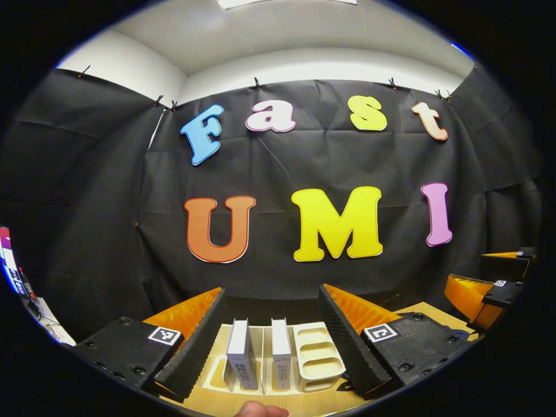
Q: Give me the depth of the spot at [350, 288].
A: Approx. 0.580m.
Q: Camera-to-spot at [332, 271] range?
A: Approx. 0.591m.
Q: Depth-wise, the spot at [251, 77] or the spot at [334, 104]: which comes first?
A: The spot at [334, 104].
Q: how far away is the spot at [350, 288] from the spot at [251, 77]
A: Approx. 1.232m.
